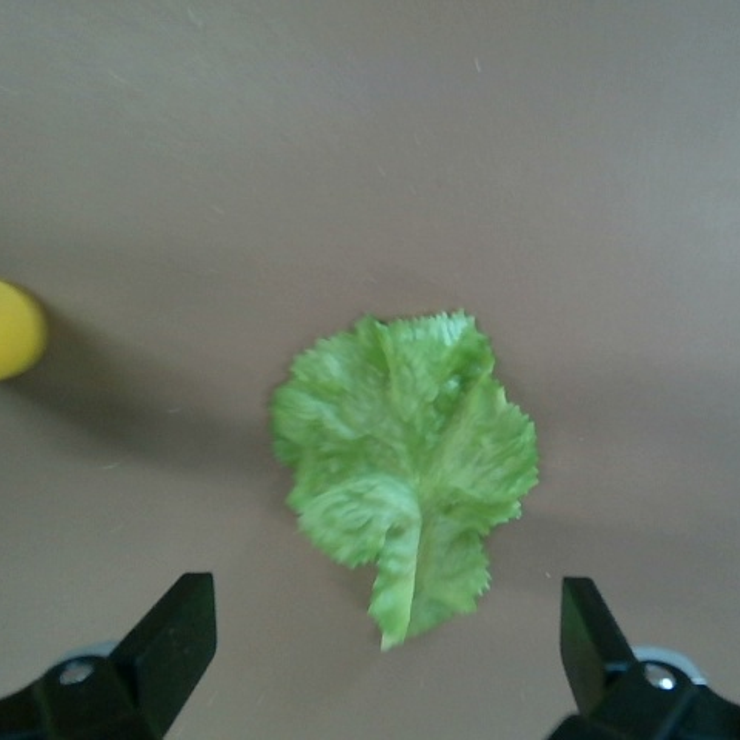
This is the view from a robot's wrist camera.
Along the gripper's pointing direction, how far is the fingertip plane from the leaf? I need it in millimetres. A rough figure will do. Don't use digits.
One hundred ten millimetres

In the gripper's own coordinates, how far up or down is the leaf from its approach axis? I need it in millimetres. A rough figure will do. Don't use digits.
Up five millimetres

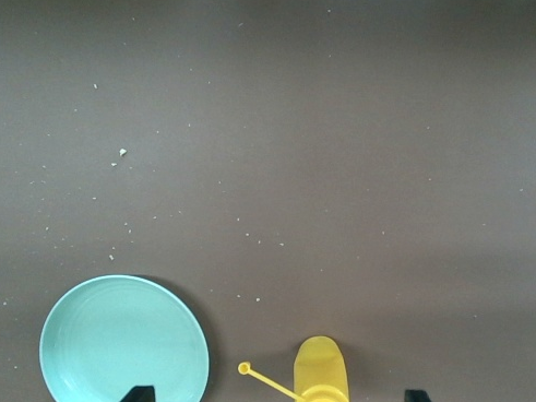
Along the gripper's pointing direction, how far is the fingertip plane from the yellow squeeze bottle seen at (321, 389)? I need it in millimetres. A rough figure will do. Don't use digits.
One hundred eighty-two millimetres

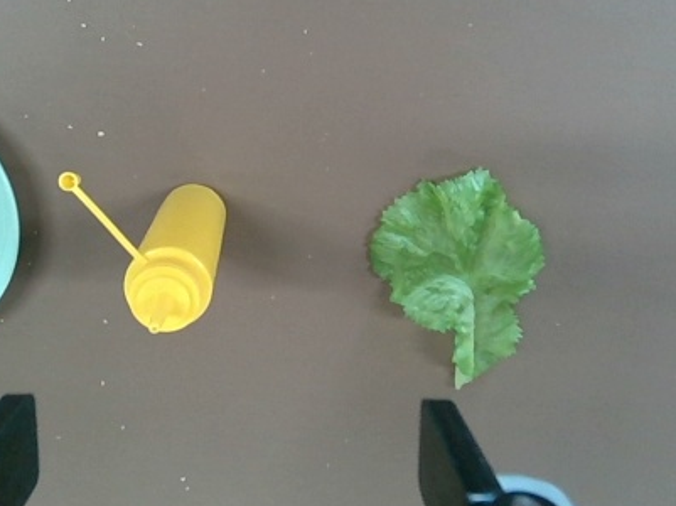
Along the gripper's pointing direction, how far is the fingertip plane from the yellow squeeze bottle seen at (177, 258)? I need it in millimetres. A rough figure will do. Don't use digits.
One hundred eighty-six millimetres

